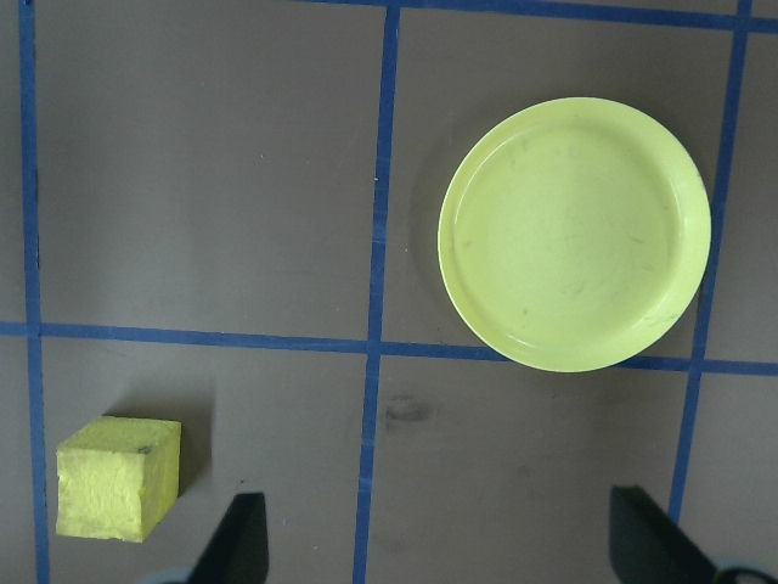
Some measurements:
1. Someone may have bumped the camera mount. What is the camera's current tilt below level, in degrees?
81
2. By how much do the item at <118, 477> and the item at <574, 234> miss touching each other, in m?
0.22
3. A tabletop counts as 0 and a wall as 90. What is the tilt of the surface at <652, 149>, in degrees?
25
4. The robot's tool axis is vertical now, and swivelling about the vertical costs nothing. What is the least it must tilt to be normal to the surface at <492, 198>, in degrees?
2
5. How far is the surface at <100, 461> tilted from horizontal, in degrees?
2
